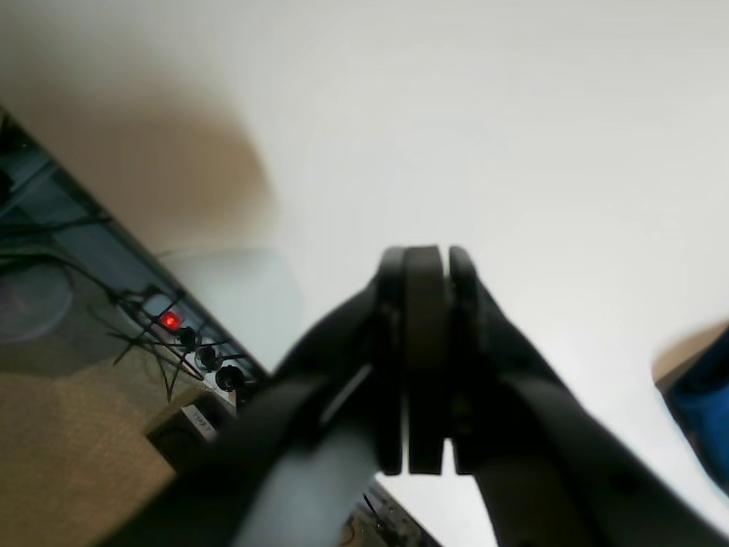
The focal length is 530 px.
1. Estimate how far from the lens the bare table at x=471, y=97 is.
About 18.6cm.
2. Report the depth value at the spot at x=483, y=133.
About 18.5cm.
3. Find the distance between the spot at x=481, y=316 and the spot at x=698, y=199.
About 14.6cm.
